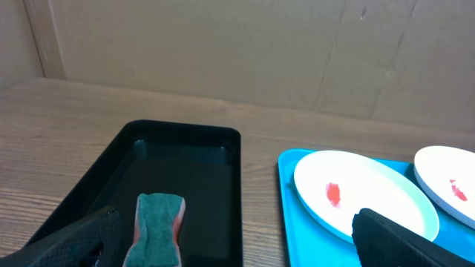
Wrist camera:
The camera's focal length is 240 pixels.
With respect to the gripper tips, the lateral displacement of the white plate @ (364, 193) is 18.9 cm right.
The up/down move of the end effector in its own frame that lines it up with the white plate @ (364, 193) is 16.7 cm down.
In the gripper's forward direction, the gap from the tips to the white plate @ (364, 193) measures 21.5 cm.
